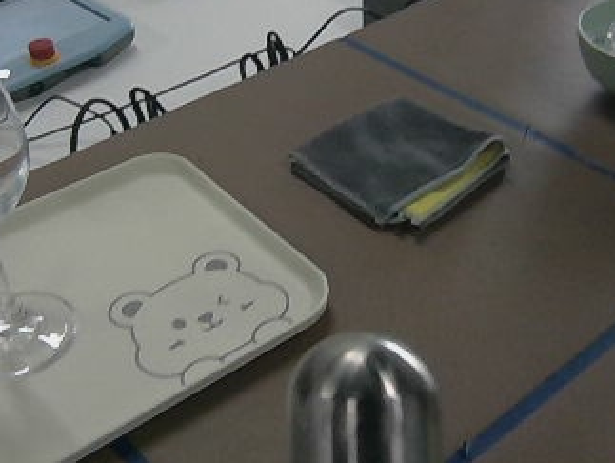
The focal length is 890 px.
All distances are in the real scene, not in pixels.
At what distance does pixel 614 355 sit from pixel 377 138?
0.285 metres

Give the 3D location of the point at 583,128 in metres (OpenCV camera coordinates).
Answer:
(0.244, -0.091, 0.778)

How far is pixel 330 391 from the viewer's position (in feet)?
0.373

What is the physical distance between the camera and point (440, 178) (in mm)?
710

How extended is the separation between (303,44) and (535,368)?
2.398 ft

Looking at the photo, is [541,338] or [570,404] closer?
[570,404]

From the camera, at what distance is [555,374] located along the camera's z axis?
22.01 inches

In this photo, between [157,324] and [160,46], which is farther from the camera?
[160,46]

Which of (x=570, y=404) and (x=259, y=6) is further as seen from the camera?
(x=259, y=6)

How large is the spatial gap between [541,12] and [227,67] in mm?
400

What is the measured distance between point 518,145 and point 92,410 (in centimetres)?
42.6

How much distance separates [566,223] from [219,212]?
26.8 centimetres

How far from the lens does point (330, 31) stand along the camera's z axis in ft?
4.043

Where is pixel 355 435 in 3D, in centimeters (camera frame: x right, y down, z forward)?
(0.6, 2.5, 11.1)

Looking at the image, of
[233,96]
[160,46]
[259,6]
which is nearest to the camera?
[233,96]

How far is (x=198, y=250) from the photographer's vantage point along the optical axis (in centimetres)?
66.2

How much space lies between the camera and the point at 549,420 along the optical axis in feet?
1.740

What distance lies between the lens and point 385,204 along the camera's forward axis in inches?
26.87

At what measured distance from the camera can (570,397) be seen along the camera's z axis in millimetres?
543

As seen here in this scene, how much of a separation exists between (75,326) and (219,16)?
775mm

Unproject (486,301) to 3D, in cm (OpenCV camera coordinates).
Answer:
(12.3, 4.8, 61.3)

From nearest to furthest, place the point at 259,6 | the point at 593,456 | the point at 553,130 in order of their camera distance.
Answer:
the point at 593,456
the point at 553,130
the point at 259,6

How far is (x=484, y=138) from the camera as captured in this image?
2.481 ft
